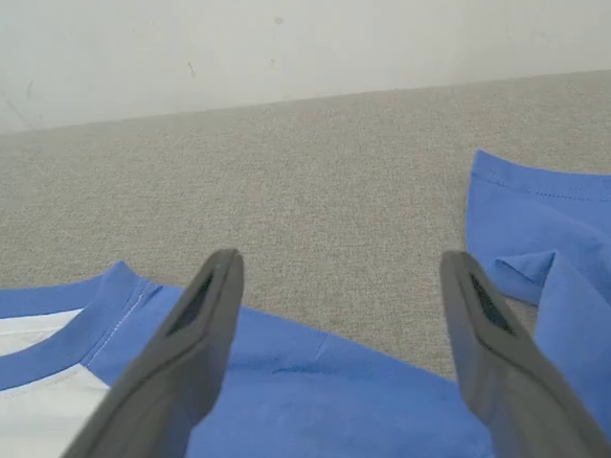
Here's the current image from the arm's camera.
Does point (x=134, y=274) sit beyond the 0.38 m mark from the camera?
No.
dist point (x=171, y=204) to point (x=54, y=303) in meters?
Around 0.103 m.
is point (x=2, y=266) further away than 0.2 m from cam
Yes.
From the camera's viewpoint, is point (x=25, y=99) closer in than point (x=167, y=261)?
No.
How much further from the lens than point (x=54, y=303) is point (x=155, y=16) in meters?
Around 0.323 m.
